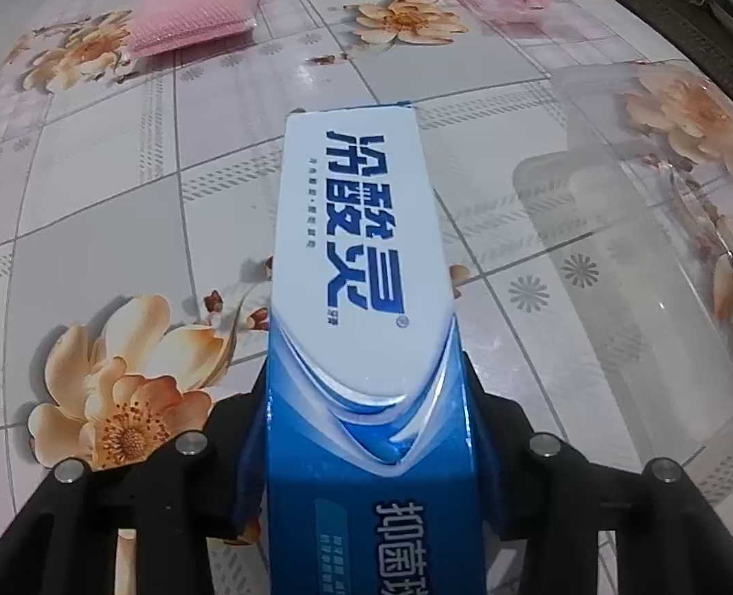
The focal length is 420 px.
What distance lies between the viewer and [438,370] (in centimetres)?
9.5

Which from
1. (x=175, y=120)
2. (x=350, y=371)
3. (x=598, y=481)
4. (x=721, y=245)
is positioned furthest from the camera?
(x=175, y=120)

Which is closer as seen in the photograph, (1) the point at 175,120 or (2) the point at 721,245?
(2) the point at 721,245

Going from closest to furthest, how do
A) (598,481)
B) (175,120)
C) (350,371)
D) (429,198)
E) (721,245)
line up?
(598,481), (350,371), (429,198), (721,245), (175,120)

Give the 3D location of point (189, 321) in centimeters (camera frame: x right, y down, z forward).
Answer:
(-6.2, 0.9, 14.0)

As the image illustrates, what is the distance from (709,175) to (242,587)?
0.271 meters

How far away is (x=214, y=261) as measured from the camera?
5.91 inches

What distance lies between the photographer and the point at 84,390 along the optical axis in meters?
0.128

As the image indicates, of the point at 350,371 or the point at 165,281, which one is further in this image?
the point at 165,281

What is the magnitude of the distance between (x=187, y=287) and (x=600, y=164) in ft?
0.602

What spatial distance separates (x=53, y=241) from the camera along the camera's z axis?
0.514 feet

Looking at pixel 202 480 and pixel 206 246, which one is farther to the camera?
pixel 206 246

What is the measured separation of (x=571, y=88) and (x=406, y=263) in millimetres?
169

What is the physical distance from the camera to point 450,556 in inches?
2.96

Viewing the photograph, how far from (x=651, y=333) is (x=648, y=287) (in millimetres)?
20

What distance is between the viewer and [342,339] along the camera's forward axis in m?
0.098

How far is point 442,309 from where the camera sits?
0.101 m

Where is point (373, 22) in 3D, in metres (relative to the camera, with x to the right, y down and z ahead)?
(0.005, -0.171, 0.223)

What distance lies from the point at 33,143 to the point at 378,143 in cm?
22.6

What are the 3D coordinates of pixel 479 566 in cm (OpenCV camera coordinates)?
(2.4, 5.7, 7.4)

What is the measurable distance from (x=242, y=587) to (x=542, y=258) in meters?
0.150

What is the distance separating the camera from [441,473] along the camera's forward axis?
0.277 feet

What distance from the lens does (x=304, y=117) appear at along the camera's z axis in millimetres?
131
